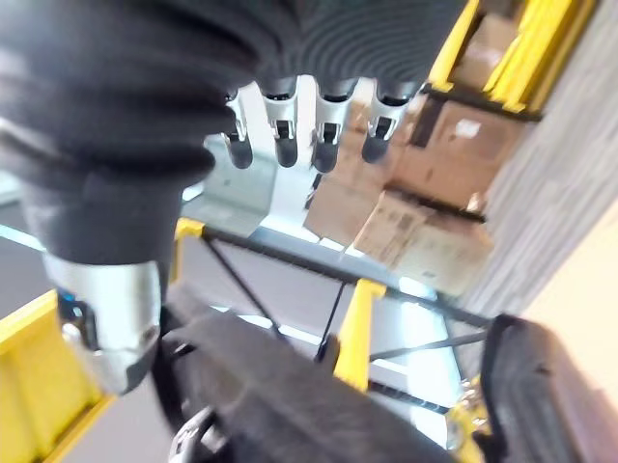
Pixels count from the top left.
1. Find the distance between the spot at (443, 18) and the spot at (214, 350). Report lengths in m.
The spot at (443, 18) and the spot at (214, 350) are 0.157m apart.
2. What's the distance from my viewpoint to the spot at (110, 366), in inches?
The camera sees the spot at (110, 366) at a depth of 3.6in.
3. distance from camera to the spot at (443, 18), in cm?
The spot at (443, 18) appears at a camera distance of 8.1cm.
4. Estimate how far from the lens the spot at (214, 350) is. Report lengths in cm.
The estimated depth of the spot at (214, 350) from the camera is 15.4cm.
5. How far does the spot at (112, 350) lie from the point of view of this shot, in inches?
From the viewpoint of this photo, the spot at (112, 350) is 3.5in away.
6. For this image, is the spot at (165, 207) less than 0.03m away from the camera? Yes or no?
no
